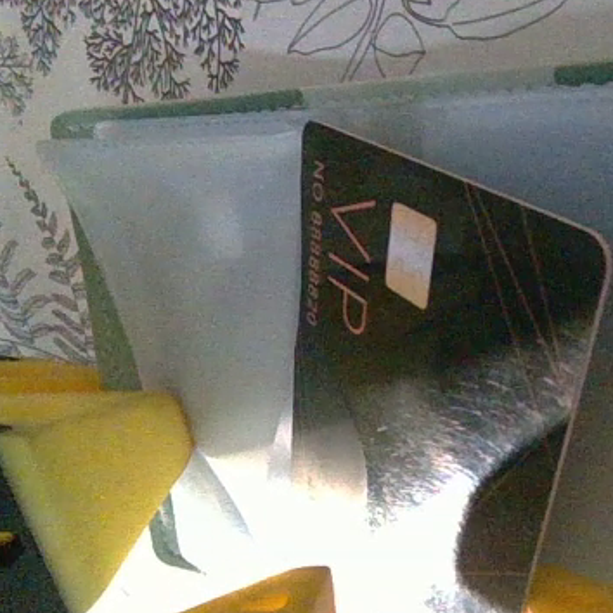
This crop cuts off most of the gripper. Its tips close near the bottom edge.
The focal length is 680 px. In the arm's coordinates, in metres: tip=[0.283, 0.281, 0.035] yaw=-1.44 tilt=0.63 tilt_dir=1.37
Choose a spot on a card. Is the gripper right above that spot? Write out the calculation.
Card: at (423, 376)
Going straight down, the gripper lands at: (431, 586)
Error right in the picture: about -0.001 m
Error up in the picture: about 0.032 m
Picture right, in the arm's axes = (cos(yaw), sin(yaw)) = (cos(-1.44), sin(-1.44)) = (0.130, -0.991)
Picture up, in the arm's axes = (-sin(yaw), cos(yaw)) = (0.991, 0.130)
Move = error right * picture right + error up * picture up = -0.001 * (0.130, -0.991) + 0.032 * (0.991, 0.130) = (0.032, 0.005) m
Goal = tip + move = (0.283, 0.281) + (0.032, 0.005) = (0.315, 0.286) m
Length of the move = sqrt(0.032^2 + 0.005^2) = 0.032 m
Lined up (within 0.02 m)? 0.032 >= 0.02, so no
